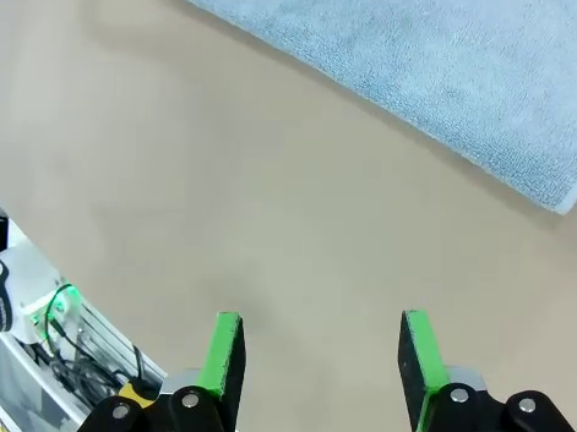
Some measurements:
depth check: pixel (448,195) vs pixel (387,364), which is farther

pixel (387,364)

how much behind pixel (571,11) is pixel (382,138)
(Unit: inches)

2.9

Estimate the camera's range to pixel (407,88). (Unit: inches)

10.1

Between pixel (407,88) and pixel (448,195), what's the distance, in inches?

2.8

